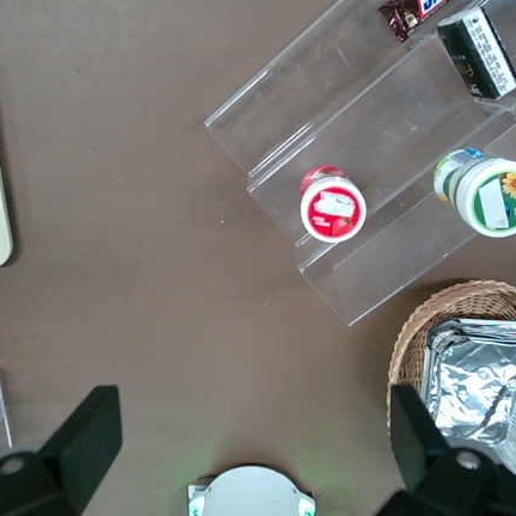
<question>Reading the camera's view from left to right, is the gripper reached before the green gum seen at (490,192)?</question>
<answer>yes</answer>
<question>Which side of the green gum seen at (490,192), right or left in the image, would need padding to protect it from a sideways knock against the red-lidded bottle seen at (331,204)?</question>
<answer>left</answer>
